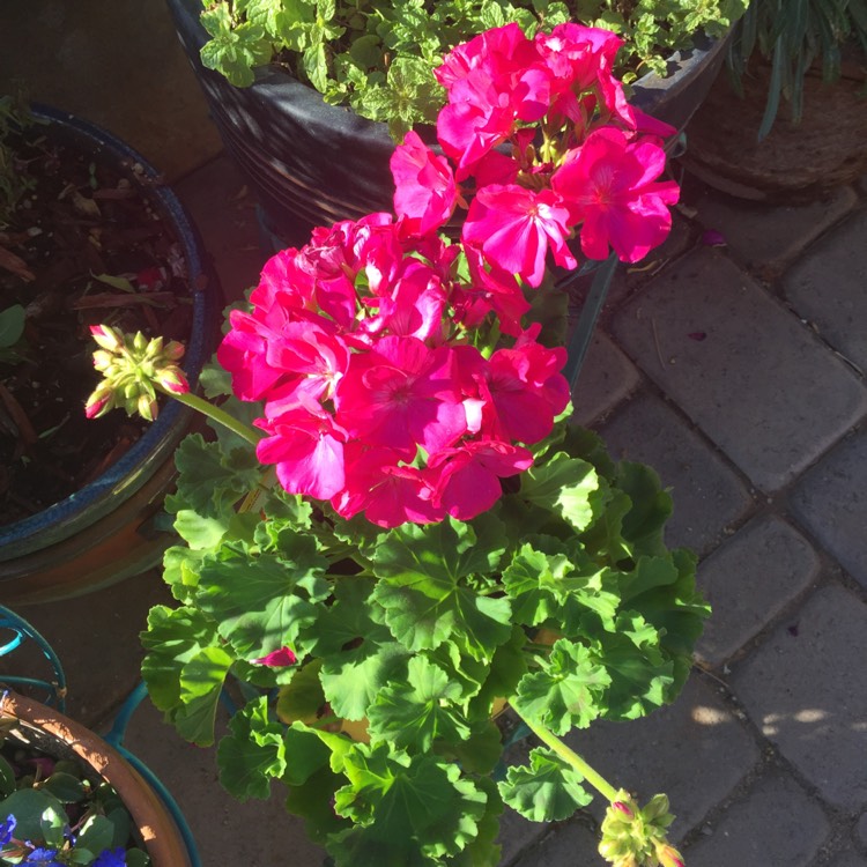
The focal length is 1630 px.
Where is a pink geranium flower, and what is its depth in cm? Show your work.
Position in the image: (617, 194)
Endpoints: (594, 132), (641, 258)
Size in pixels = √((641 − 594)² + (258 − 132)²) = 134 px
Physical size ≈ 5.2 cm
Distance from the camera = focal length × physical size / size in pixels = 1630 × 5.2 / 134 = 63.3 cm
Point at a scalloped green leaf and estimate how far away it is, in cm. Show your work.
Position in the image: (264, 598)
Endpoints: (207, 614), (326, 582)
Size in pixels = √((326 − 207)² + (614 − 582)²) = 123 px
Physical size ≈ 5.3 cm
Distance from the camera = focal length × physical size / size in pixels = 1630 × 5.3 / 123 = 70.2 cm
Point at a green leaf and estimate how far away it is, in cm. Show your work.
Position in the image: (184, 669)
Endpoints: (170, 608), (200, 745)
Size in pixels = √((200 − 170)² + (745 − 608)²) = 140 px
Physical size ≈ 6.4 cm
Distance from the camera = focal length × physical size / size in pixels = 1630 × 6.4 / 140 = 74.5 cm
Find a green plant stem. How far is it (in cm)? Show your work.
Position in the image: (571, 758)
Endpoints: (512, 706), (616, 798)
Size in pixels = √((616 − 512)² + (798 − 706)²) = 139 px
Physical size ≈ 6.0 cm
Distance from the camera = focal length × physical size / size in pixels = 1630 × 6.0 / 139 = 70.4 cm
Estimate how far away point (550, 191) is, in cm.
62.5
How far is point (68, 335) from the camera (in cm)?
92.1
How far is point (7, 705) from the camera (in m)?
0.723
